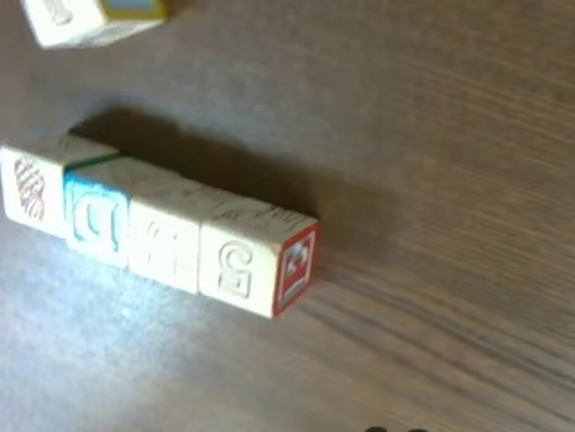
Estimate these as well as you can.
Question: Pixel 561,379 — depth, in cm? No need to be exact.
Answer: Approximately 19 centimetres.

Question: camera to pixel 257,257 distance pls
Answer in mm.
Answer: Approximately 197 millimetres.

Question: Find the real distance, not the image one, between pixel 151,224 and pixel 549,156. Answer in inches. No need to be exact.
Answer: Approximately 5 inches.

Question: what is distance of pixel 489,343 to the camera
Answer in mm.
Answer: Approximately 198 millimetres.

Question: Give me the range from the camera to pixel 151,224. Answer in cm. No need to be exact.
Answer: Approximately 22 centimetres.

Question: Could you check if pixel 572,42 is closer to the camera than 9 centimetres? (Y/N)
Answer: N.

